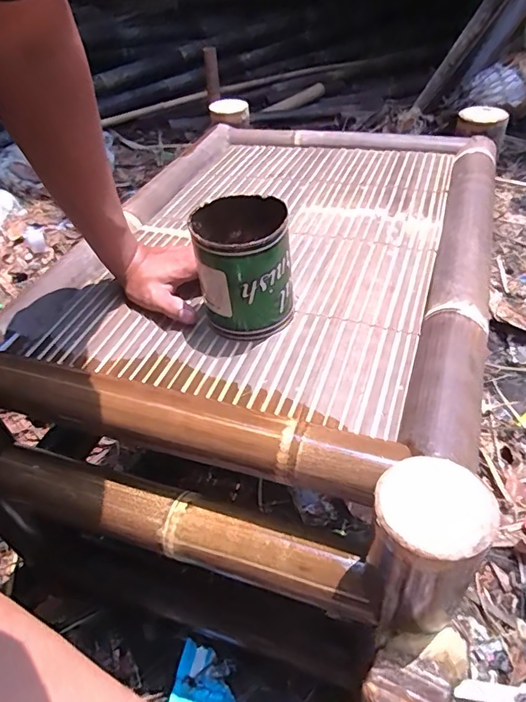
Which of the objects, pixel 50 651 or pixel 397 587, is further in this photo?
pixel 397 587

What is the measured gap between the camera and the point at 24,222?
5.456 ft

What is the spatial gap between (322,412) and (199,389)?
123mm

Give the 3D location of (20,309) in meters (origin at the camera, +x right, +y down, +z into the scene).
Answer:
(-0.283, -0.049, 0.574)

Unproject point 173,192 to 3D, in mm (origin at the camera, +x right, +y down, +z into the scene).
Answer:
(-148, -260, 808)

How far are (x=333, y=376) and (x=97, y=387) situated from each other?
0.229 metres

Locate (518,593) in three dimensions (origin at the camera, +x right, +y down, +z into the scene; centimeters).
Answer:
(36.9, 34.9, 70.9)

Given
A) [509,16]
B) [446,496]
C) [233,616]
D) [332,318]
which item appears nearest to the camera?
[446,496]

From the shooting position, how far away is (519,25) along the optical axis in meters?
2.213

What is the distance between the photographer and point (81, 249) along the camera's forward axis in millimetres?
645

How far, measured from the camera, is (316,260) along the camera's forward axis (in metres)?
0.628

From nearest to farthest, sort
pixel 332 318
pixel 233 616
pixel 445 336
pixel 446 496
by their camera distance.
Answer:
1. pixel 446 496
2. pixel 445 336
3. pixel 332 318
4. pixel 233 616

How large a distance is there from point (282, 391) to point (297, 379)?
0.022 m

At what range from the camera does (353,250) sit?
63.5 centimetres

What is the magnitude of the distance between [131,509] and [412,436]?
0.904ft

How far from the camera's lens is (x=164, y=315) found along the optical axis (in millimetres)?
558

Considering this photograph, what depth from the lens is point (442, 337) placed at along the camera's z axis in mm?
481

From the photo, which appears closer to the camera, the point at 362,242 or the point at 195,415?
the point at 195,415

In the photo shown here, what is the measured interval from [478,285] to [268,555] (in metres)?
0.363

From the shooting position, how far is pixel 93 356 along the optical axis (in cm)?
53.0

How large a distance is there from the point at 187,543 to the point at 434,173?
0.689m

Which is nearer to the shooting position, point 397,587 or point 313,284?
point 397,587

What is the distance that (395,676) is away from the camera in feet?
1.220
